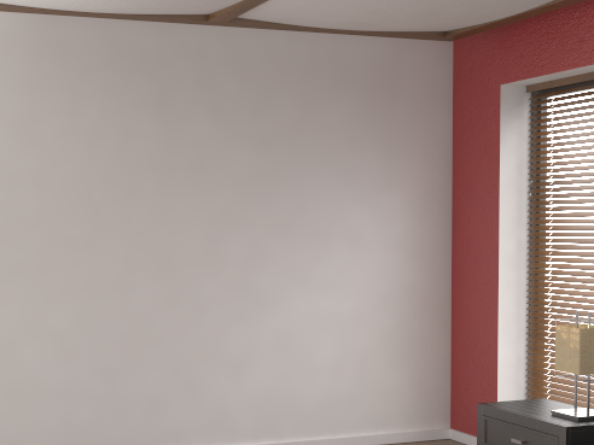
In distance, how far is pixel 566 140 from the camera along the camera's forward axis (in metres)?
5.98

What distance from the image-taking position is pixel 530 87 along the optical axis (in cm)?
615

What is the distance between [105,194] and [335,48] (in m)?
1.60

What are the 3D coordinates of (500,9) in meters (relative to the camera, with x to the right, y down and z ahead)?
(0.97, -1.02, 5.27)

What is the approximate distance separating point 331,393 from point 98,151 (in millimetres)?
1955

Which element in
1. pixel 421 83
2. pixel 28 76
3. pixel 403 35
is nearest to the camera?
pixel 28 76

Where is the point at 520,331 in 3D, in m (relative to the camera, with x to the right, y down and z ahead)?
(1.29, 0.63, 6.20)

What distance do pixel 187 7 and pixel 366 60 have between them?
1.51 metres

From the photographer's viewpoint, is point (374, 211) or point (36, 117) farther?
point (374, 211)

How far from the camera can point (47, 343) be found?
5.60 meters

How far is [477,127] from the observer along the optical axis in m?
6.35

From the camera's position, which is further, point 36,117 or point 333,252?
point 333,252

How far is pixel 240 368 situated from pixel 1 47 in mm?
2165

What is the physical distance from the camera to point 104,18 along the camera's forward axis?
574cm

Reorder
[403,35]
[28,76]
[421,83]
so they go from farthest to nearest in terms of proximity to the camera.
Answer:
[421,83] > [403,35] > [28,76]

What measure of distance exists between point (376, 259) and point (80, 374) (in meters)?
1.88

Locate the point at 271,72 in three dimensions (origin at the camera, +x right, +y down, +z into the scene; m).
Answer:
(-0.15, -0.84, 6.12)

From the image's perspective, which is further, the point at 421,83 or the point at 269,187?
the point at 421,83

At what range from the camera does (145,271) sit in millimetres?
5818

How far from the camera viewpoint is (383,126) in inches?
252

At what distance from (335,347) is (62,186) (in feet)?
6.06

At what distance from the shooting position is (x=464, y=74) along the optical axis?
6488 millimetres

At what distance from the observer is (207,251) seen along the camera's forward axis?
596cm
